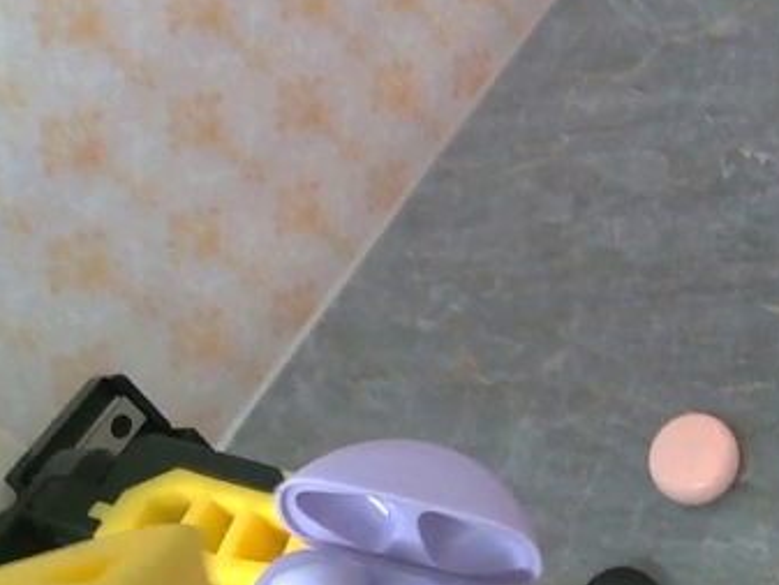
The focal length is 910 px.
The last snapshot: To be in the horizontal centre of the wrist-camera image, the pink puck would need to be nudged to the left.
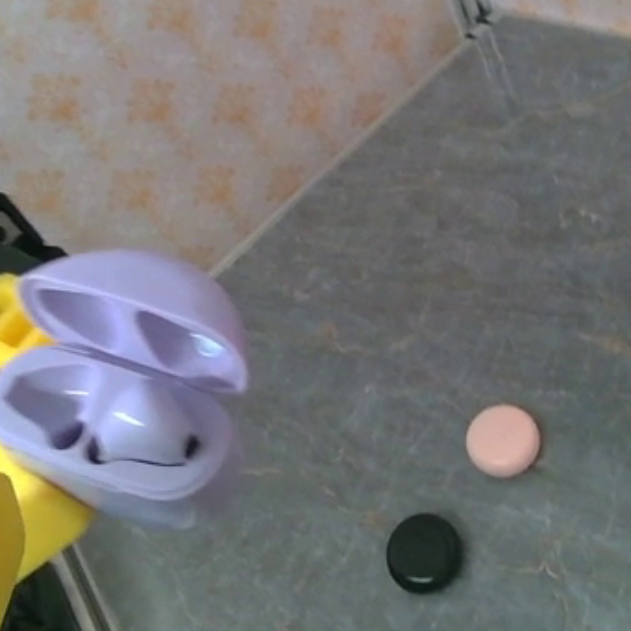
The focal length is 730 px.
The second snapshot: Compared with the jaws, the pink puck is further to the right in the image.
